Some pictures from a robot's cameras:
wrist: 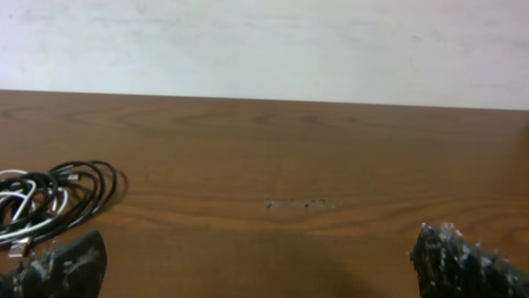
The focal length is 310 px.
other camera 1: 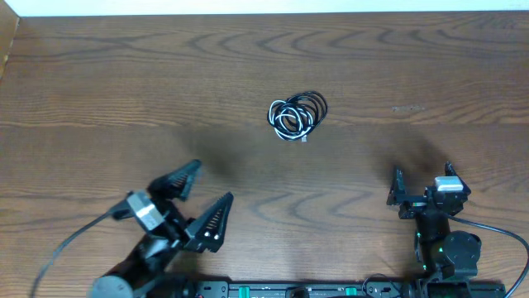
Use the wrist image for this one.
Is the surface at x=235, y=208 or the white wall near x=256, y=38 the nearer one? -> the surface at x=235, y=208
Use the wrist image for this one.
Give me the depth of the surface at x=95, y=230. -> 308 mm
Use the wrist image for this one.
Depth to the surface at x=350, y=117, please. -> 564 mm
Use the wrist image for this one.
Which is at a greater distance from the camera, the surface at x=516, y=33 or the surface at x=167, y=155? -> the surface at x=516, y=33
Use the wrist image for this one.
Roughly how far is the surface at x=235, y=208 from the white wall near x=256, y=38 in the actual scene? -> 340 mm
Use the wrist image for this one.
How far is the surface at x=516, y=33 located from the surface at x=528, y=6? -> 42 mm
